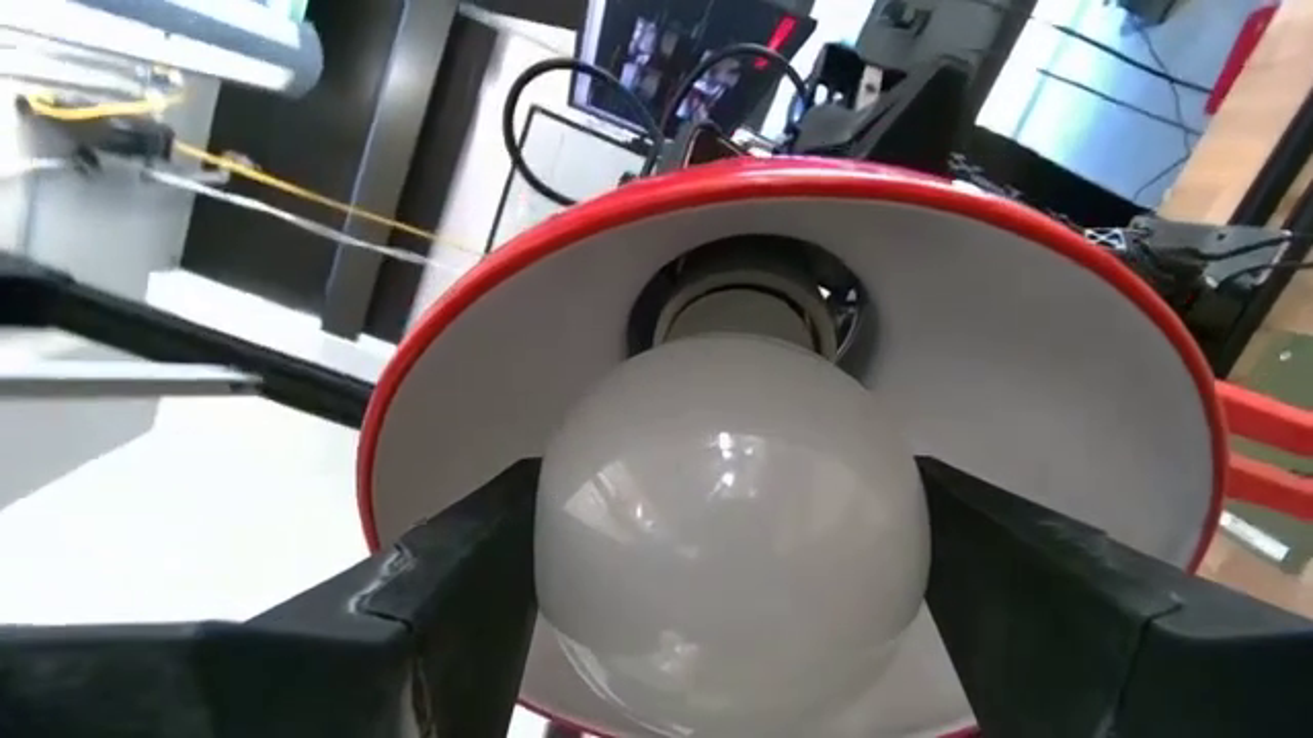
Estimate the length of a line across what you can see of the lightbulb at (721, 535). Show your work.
Real size ~ 5.3 cm
Edge pixels: (536, 535), (928, 535)
Size in pixels = 928 - 536 = 392 px
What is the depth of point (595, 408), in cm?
9.3
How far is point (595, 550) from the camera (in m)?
0.084
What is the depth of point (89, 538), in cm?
251.1
